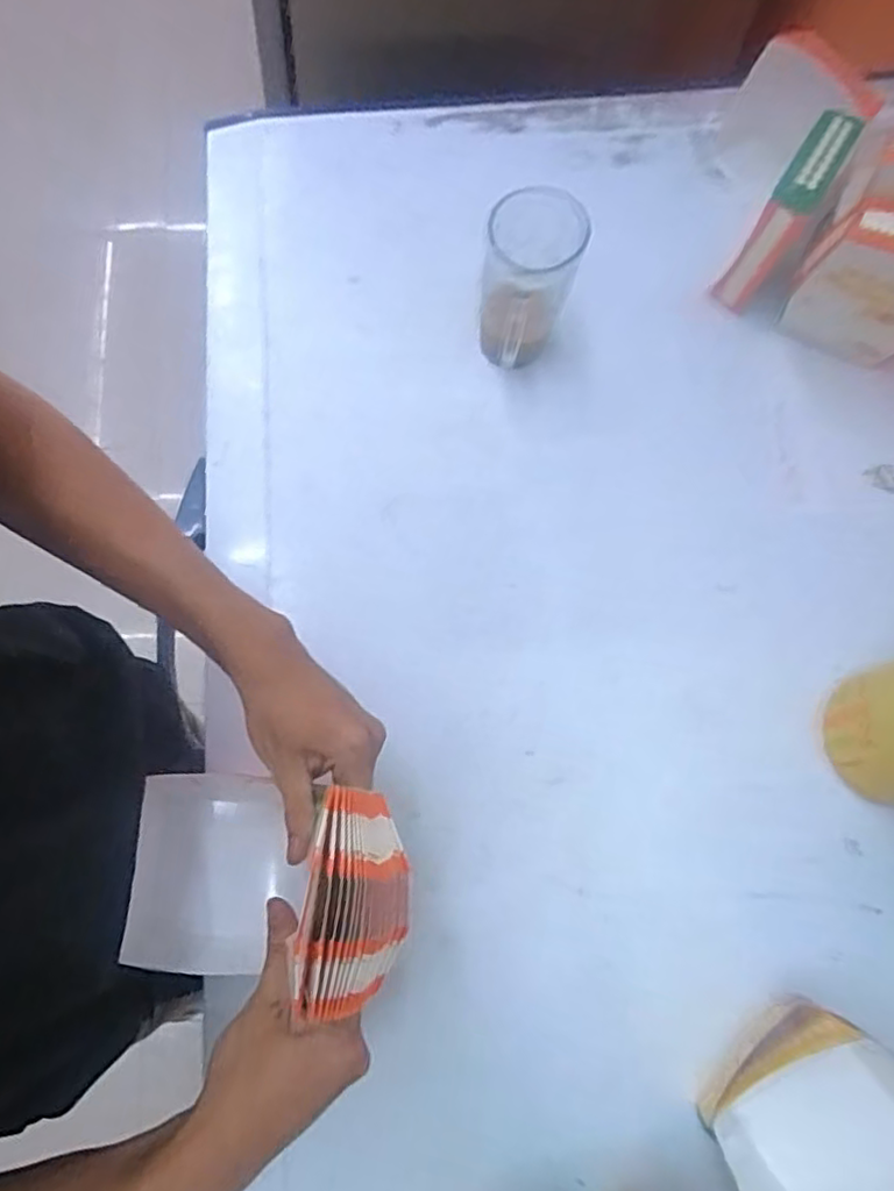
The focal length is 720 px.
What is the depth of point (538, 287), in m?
0.563
